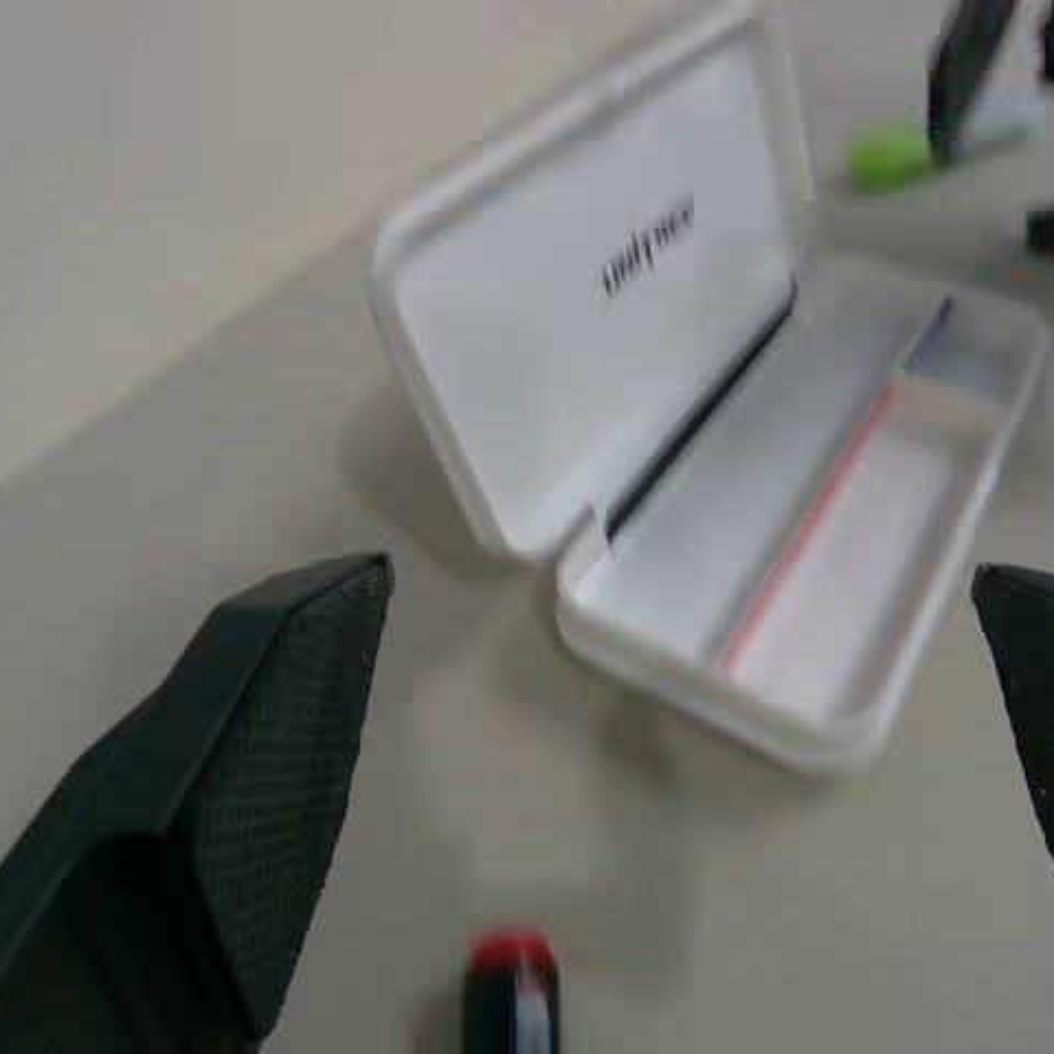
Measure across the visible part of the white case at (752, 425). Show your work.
Physical size ≈ 16.0 cm
Edge pixels: (492, 142), (934, 624)
Apparent size = √((934 - 492)² + (624 - 142)²) = 654 px
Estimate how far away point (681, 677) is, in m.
0.21
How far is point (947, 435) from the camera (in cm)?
27.4
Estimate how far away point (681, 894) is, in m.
0.19
